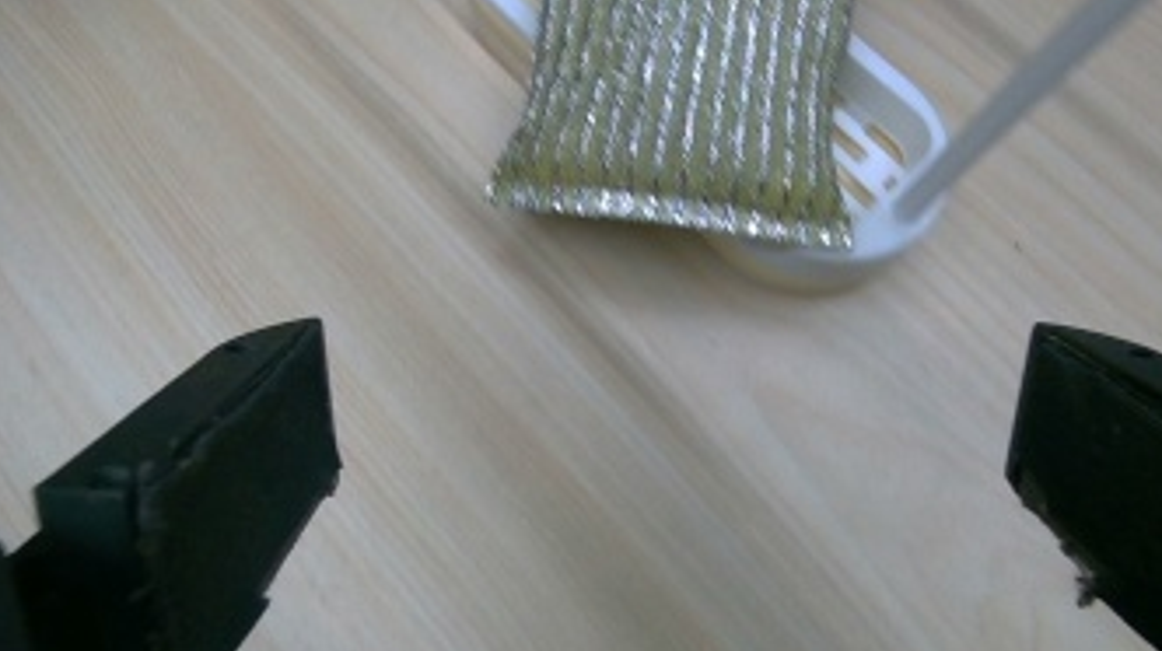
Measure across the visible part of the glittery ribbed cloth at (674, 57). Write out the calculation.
True size ≈ 8.1 cm
Opposite edges: (535, 52), (839, 65)
Size in pixels = √((839 - 535)² + (65 - 52)²) = 304 px
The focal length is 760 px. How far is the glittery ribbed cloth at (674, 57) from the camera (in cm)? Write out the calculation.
Distance from the camera = focal length · true size / size in pixels = 760 · 8.1 / 304 = 20.2 cm
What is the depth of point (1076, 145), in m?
0.235
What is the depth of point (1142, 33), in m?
0.249
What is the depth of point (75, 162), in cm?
22.2
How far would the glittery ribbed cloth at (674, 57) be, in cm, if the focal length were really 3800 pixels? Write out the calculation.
Distance from the camera = focal length · true size / size in pixels = 3800 · 8.1 / 304 = 101.2 cm
